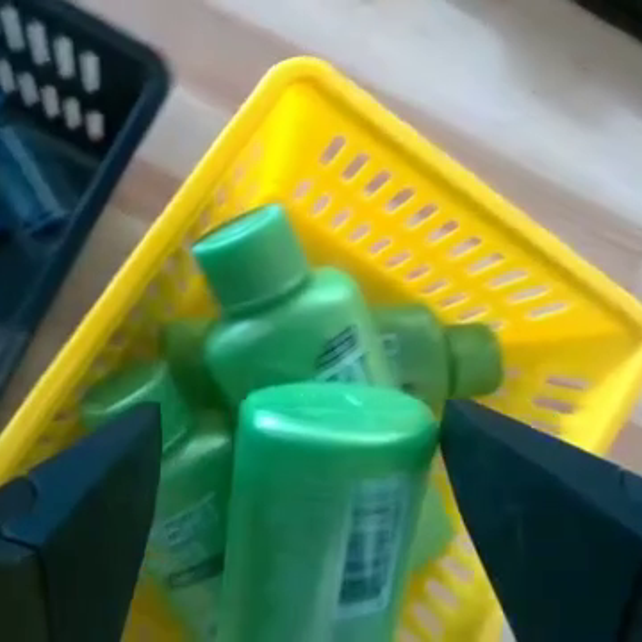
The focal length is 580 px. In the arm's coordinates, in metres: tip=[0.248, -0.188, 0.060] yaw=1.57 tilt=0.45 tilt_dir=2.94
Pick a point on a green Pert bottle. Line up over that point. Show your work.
Green Pert bottle: at (188, 526)
Spot straight below the gripper: (314, 419)
Gap right in the image ≈ -0.023 m
Gap up in the image ≈ -0.023 m
Image right, in the arm's axes = (cos(yaw), sin(yaw)) = (cos(1.57), sin(1.57)) = (0.001, 1.000)
Image up, in the arm's axes = (-sin(yaw), cos(yaw)) = (-1.000, 0.001)
Move = gap right × image right + gap up × image up = -0.023 × (0.001, 1.000) + (-0.023) × (-1.000, 0.001) = (0.023, -0.023) m
Goal = tip + move = (0.248, -0.188) + (0.023, -0.023) = (0.271, -0.211) m
Length of the move = √(0.023² + (-0.023)²) = 0.033 m
Lined up already (within 0.02 m)? 0.033 ≥ 0.02, so no
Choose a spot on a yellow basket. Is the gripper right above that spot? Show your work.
Yellow basket: at (398, 216)
Spot straight below the gripper: (314, 419)
Gap right in the image ≈ 0.026 m
Gap up in the image ≈ 0.046 m
Image right, in the arm's axes = (cos(yaw), sin(yaw)) = (cos(1.57), sin(1.57)) = (0.001, 1.000)
Image up, in the arm's axes = (-sin(yaw), cos(yaw)) = (-1.000, 0.001)
Move = gap right × image right + gap up × image up = 0.026 × (0.001, 1.000) + 0.046 × (-1.000, 0.001) = (-0.046, 0.026) m
Goal = tip + move = (0.248, -0.188) + (-0.046, 0.026) = (0.202, -0.162) m
Length of the move = √((-0.046)² + 0.026²) = 0.053 m
Lined up (within 0.02 m)? 0.053 ≥ 0.02, so no
